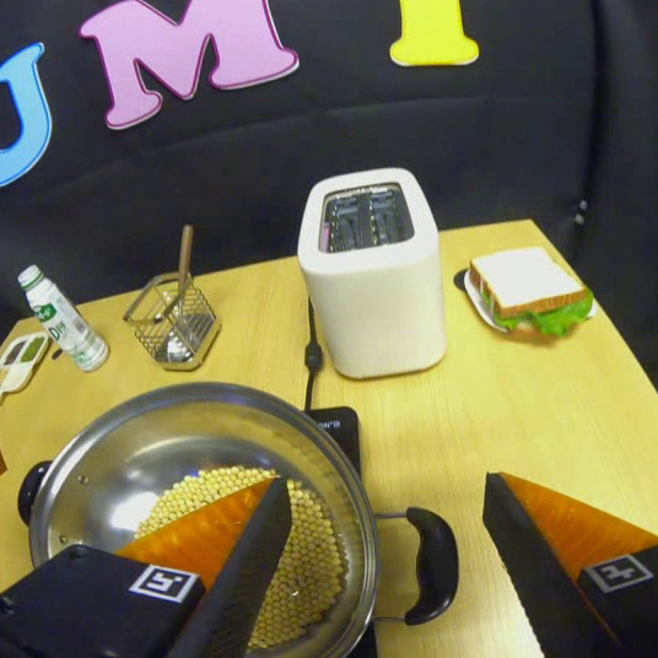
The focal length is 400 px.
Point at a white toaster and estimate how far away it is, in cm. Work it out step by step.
Pixel: (372, 274)
Edges: (306, 284), (443, 263)
Size in the image = √((443 - 306)² + (284 - 263)²) = 139 px
Physical size ≈ 11.5 cm
Depth = focal length · physical size / size in the image = 400 · 11.5 / 139 = 33.1 cm
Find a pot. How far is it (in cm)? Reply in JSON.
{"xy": [170, 464], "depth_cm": 23.8}
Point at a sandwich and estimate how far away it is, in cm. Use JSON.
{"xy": [532, 294], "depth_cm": 39.3}
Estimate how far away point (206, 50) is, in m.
0.492
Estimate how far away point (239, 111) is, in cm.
58.5
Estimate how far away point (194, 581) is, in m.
0.065
